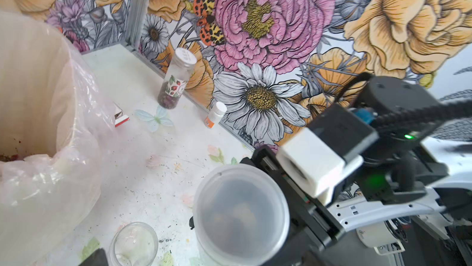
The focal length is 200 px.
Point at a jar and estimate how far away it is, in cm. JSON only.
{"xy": [181, 67], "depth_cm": 54.3}
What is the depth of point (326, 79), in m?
0.589
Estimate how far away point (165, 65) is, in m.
0.797
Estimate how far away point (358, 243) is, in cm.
71.1
